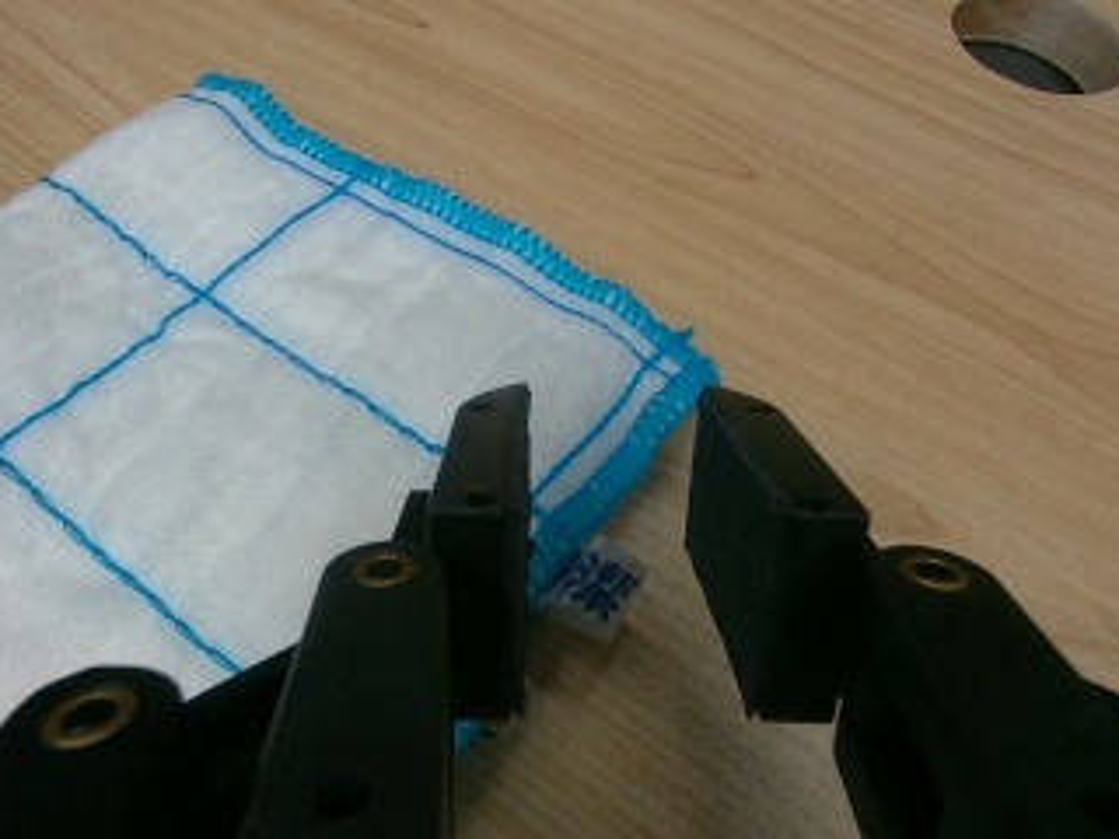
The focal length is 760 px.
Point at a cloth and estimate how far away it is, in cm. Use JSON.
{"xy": [148, 403], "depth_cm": 14.2}
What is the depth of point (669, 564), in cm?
13.2
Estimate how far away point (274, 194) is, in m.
0.168
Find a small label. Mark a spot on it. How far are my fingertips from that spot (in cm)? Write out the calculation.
Where the fingertips would meet: at (596, 477), depth ~ 11.2 cm
Small label: at (592, 589), depth ~ 12.5 cm
Forward = object depth - fingertip depth = 12.5 - 11.2 = 1.3 cm
Right of the fingertips ~ 0.0 cm
Down from the fingertips ~ 1.9 cm
Distance = sqrt(forward**2 + right**2 + down**2) = sqrt(1.3**2 + 0.0**2 + 1.9**2) = 2.3 cm
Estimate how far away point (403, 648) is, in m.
0.061
